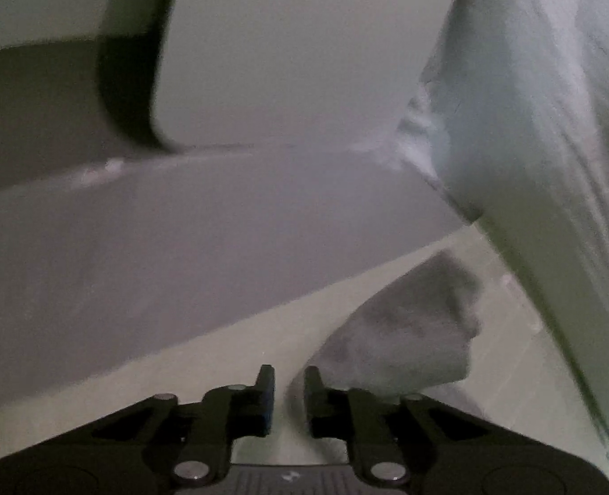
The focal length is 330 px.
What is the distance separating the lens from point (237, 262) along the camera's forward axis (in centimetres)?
19.2

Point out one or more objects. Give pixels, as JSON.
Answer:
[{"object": "sweatshirt", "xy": [405, 327]}]

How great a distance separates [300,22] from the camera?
0.696 ft

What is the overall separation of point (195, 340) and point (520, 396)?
0.26 m

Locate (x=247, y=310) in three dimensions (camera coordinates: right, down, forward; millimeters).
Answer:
(-31, 33, 175)

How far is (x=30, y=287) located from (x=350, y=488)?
17.7 cm

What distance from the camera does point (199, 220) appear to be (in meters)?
0.20

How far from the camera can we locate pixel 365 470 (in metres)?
0.06

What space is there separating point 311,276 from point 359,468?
0.16 metres

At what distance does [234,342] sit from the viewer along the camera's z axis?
160 mm

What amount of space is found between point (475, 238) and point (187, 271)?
0.33 metres

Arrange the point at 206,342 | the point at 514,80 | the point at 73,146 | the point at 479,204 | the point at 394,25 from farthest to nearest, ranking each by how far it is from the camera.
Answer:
the point at 479,204, the point at 514,80, the point at 394,25, the point at 73,146, the point at 206,342

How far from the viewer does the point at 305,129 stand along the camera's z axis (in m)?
0.30

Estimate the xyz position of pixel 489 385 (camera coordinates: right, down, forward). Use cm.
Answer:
(14.5, 10.1, 21.4)

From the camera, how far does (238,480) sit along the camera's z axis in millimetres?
52

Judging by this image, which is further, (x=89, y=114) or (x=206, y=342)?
(x=89, y=114)

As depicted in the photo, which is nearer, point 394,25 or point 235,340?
point 235,340

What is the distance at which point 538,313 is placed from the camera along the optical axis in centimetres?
33.0
